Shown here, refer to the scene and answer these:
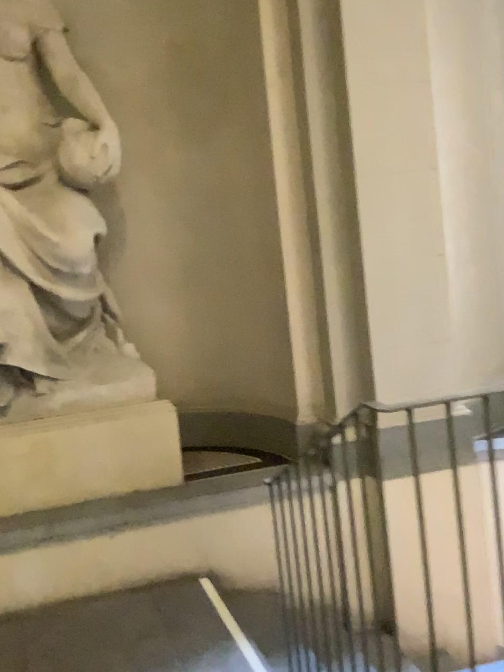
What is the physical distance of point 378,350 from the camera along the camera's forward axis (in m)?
5.01

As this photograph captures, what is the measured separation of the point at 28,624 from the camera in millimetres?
4452

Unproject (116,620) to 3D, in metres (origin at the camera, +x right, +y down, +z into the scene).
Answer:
(-0.70, 1.47, 4.43)

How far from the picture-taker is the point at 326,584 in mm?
2668

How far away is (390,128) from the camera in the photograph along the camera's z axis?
4.83 m

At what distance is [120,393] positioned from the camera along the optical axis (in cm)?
492

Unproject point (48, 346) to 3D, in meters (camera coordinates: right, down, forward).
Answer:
(-1.16, 0.06, 4.78)

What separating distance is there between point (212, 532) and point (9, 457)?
1.22 m

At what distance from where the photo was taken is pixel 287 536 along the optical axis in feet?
10.2

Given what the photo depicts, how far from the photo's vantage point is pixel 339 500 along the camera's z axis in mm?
2494

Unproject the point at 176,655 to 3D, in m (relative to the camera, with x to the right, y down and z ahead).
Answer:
(-0.36, 1.49, 4.01)

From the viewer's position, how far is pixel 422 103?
4899 millimetres

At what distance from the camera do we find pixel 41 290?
468cm
